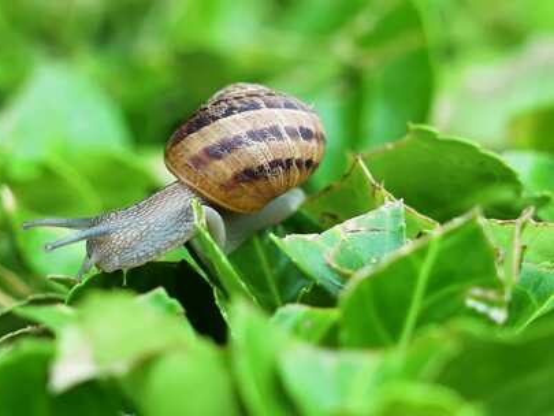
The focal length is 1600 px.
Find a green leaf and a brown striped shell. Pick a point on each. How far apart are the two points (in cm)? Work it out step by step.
Green leaf: at (446, 175), depth ≈ 27.7 cm
Brown striped shell: at (246, 147), depth ≈ 29.1 cm
Gap in the image plane ≈ 3.4 cm
Depth gap = 29.1 - 27.7 = 1.4 cm
Distance = sqrt(gap in the image plane^2 + depth gap^2) = sqrt(3.4^2 + 1.4^2) = 3.7 cm
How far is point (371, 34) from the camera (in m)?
0.363
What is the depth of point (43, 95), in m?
0.383
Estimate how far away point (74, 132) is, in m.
0.379
